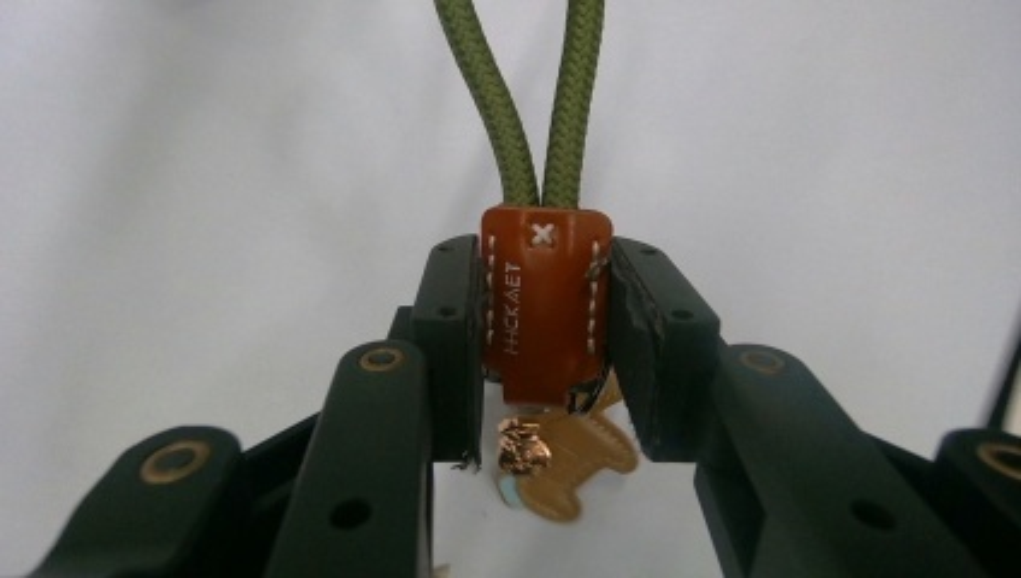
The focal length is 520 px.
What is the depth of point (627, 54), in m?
0.174
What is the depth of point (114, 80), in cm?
15.6
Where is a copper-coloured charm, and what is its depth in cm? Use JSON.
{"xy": [526, 453], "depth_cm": 15.9}
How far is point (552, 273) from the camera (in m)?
0.090
